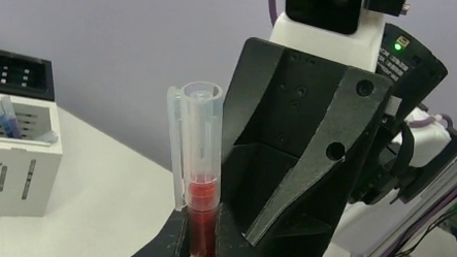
How far is the fingertip position from the red pen at [202, 254]? Answer: 0.4 in
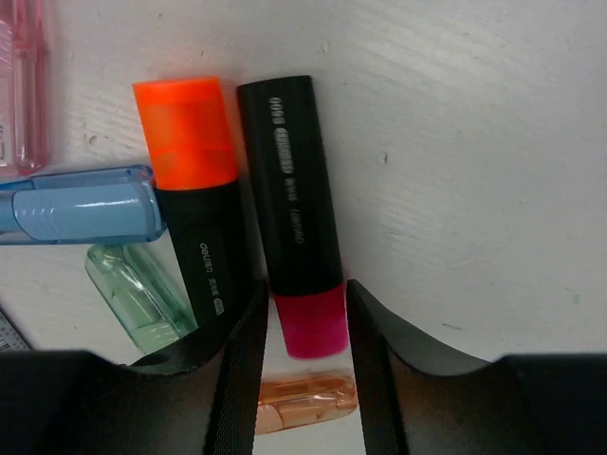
How far is the fingertip position from the orange-capped black highlighter at [194, 190]? Answer: 2.2 in
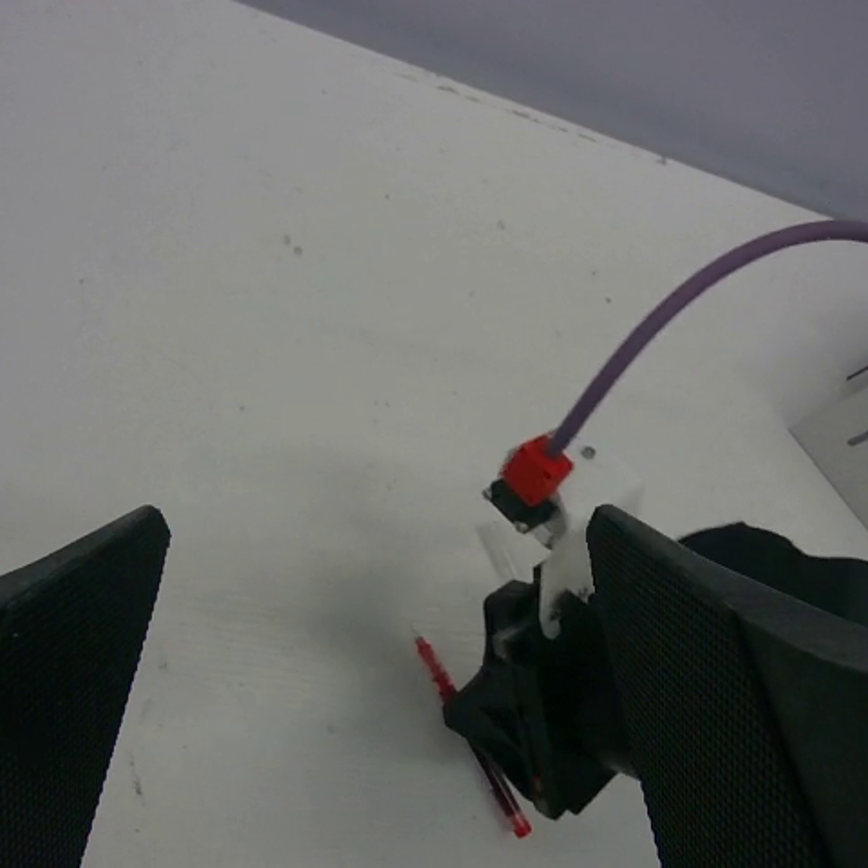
How far is the fingertip position from the red pen at [442, 673]? Answer: 10.8 in
